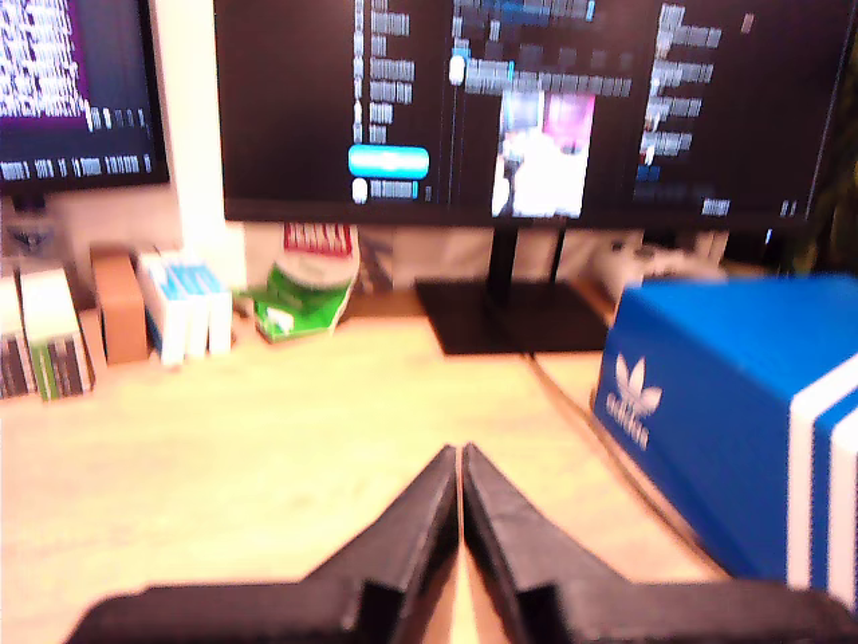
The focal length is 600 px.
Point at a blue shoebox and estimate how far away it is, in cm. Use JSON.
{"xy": [728, 395], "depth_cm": 33.1}
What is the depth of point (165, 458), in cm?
38.4
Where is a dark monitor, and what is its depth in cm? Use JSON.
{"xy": [78, 86], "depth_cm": 44.8}
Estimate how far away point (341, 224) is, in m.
0.51
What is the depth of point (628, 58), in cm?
51.1
